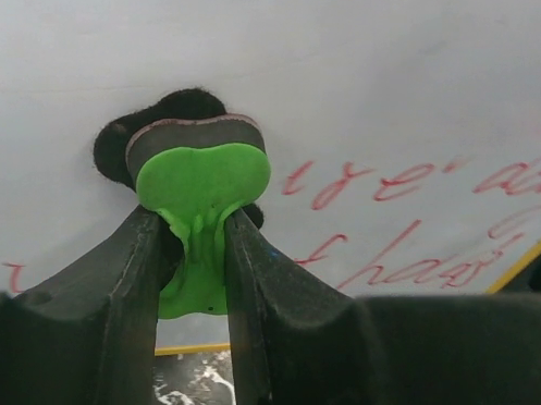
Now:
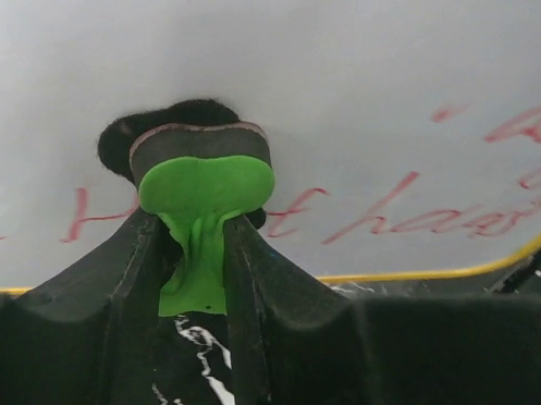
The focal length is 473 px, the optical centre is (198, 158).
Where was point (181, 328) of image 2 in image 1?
[159, 394]
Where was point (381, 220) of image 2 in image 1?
[380, 269]
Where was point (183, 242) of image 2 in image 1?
moved
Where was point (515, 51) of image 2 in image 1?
[514, 115]
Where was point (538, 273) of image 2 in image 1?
hidden
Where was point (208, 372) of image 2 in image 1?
out of view
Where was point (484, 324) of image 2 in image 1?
on the gripper
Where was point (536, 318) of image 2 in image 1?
on the gripper
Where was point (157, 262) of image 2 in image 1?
on the gripper
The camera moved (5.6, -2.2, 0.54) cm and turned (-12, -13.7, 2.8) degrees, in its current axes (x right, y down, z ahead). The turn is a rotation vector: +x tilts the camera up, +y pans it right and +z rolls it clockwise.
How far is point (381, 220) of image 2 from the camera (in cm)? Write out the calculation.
Same point in image 1: (380, 269)
Lens distortion: small
Without the rotation = (380, 269) rotated by (12, 13.7, -2.8) degrees = (522, 163)
Shift in x = 522 − 381 = 141 px
Pixels from centre = 522 − 198 = 324 px
Depth = (focal length × move right − pixels from centre × move ahead) ÷ shift = (473 × 5.6 − 324 × 0.54) ÷ 141 = (2648.8 − 174.96) ÷ 141 = 2473.84 ÷ 141 = 17.5 cm
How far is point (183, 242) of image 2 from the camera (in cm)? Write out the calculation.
Same point in image 1: it moved, so can't triangulate
Estimated depth ≈ 13.0 cm
